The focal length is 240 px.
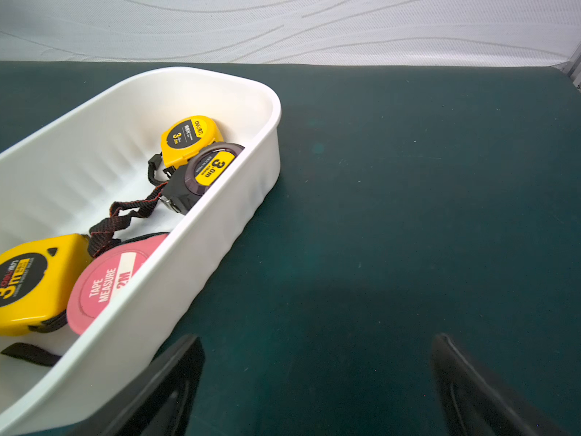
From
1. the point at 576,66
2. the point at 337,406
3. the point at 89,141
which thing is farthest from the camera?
the point at 576,66

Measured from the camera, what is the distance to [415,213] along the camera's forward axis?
0.204m

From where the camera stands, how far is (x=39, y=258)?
0.617 feet

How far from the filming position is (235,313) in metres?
0.171

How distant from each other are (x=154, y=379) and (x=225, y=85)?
22.4cm

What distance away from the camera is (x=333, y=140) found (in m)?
0.270

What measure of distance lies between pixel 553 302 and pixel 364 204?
14.3cm

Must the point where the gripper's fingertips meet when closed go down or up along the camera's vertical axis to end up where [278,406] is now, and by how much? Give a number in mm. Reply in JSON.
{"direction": "down", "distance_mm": 50}

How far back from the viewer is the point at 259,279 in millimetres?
183

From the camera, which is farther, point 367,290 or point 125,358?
point 367,290

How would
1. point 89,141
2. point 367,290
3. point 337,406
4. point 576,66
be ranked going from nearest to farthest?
1. point 337,406
2. point 367,290
3. point 89,141
4. point 576,66

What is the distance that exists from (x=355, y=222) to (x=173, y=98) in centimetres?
22.3

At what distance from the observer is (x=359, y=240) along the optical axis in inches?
7.64

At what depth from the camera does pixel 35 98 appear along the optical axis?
1.280ft

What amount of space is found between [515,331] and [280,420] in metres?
0.153

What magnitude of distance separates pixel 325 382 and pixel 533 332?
0.134 m

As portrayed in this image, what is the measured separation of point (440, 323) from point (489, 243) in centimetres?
7.8

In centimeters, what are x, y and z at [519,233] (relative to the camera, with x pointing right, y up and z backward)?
(18.4, -1.2, -18.2)

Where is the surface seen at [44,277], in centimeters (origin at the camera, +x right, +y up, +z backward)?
(-16.4, -3.7, -17.8)

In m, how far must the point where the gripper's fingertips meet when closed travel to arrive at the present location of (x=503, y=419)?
0.059

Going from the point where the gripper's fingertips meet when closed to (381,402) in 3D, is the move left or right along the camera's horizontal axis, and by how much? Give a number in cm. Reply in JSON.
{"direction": "right", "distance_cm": 4.3}

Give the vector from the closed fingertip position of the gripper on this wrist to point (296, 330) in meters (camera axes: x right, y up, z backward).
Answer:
(-0.003, -0.019, -0.064)

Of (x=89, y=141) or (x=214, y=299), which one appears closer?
(x=214, y=299)

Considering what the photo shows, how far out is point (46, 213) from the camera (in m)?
0.224

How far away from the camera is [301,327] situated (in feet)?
0.528

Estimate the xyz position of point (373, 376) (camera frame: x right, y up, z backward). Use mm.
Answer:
(50, -87, -142)

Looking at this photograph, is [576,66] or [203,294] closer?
[203,294]
